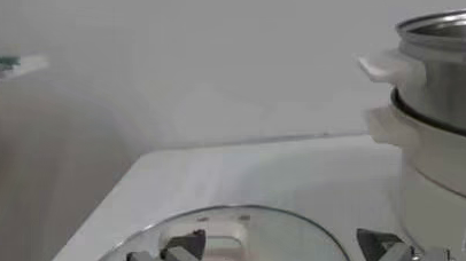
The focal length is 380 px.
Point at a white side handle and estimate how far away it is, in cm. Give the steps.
Position in the image: (390, 66)
Endpoints: (362, 68), (424, 68)
Size in the image = 424 - 362 = 62 px
True size ≈ 5.3 cm
Depth = focal length × true size / size in the image = 380 × 5.3 / 62 = 32.5 cm
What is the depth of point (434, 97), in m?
0.306
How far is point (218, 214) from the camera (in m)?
0.490
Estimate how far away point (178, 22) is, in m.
0.647
